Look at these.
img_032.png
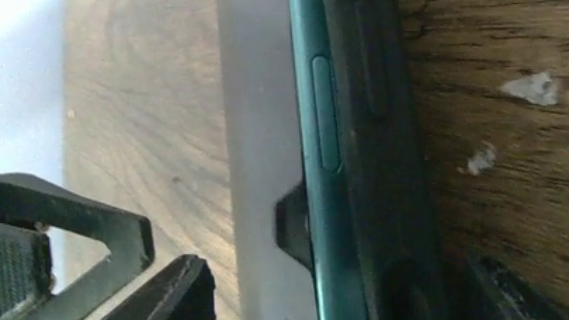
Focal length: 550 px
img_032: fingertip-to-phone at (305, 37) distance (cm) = 4.5
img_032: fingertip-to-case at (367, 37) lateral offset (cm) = 0.4 right
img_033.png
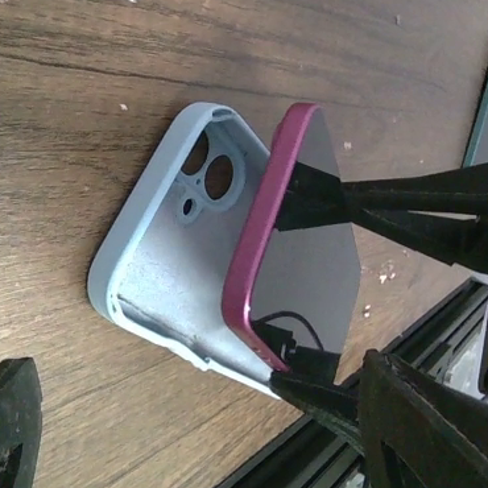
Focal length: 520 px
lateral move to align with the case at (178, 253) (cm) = 0.7 left
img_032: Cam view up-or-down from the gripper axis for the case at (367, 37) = up
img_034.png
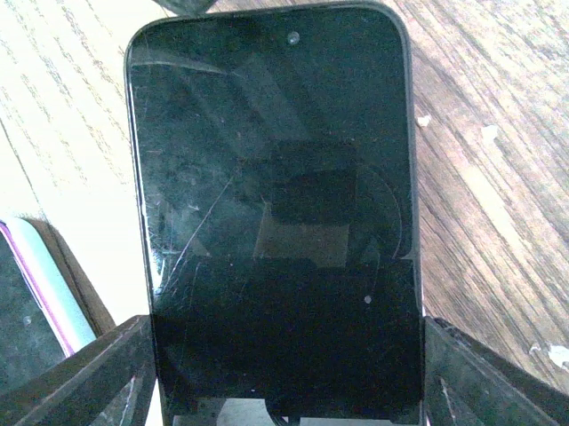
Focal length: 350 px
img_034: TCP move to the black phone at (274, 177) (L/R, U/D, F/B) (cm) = 0.4 left, then 4.3 up, then 1.0 forward
